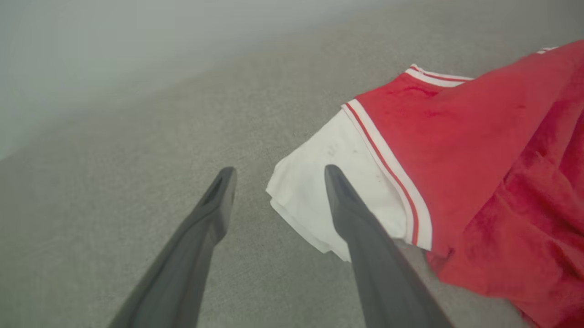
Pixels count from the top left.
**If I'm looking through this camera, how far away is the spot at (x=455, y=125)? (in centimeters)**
20.8

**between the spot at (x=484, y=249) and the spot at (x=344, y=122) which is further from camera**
spot at (x=344, y=122)

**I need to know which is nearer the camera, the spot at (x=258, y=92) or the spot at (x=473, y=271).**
spot at (x=473, y=271)

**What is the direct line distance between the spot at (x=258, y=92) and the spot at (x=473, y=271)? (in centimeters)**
26.0

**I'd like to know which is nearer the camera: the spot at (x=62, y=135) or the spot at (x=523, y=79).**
spot at (x=523, y=79)

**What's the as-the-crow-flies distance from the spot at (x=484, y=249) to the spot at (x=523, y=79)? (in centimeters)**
16.8

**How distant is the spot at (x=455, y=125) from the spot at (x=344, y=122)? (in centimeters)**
10.4

